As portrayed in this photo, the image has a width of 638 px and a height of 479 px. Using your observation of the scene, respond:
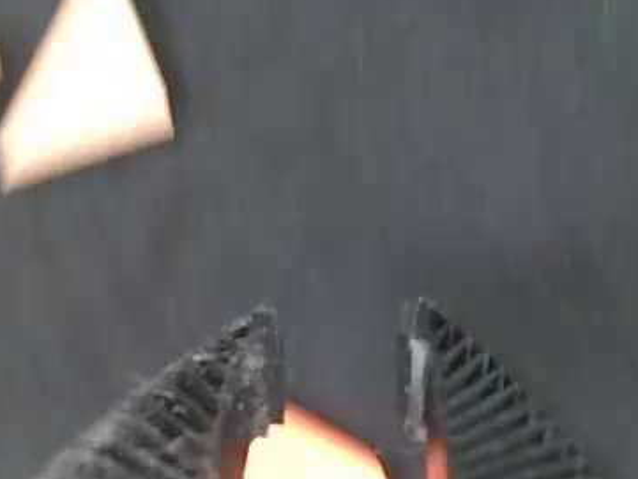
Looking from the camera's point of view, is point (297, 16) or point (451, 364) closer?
point (451, 364)

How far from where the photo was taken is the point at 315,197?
17.5 cm

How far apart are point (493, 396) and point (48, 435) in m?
0.106

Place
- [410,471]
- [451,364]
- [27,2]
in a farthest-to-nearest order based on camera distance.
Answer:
1. [410,471]
2. [27,2]
3. [451,364]

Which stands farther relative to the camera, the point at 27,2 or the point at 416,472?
the point at 416,472

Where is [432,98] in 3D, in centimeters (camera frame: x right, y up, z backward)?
(2.5, 3.1, -17.6)

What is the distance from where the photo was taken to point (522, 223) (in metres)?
0.184

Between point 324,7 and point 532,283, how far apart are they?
0.079 meters

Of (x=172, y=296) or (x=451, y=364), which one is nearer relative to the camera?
(x=451, y=364)

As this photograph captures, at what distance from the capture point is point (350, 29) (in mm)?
171

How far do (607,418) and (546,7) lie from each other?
99mm

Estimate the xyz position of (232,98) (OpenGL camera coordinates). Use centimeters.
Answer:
(-1.8, 3.0, -16.8)

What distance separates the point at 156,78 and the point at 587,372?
0.395 feet

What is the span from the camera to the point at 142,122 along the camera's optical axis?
165 millimetres

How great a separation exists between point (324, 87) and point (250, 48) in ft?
0.058

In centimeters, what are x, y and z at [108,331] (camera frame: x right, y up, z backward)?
(-4.4, -1.9, -17.1)

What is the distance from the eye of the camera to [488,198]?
0.182 meters

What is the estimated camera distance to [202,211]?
17.0cm

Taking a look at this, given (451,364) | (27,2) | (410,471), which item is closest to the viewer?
(451,364)

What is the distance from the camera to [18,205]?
0.164m

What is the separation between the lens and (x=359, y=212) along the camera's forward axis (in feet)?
0.580

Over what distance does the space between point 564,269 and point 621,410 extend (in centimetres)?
3.9

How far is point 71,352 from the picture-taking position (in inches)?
6.69
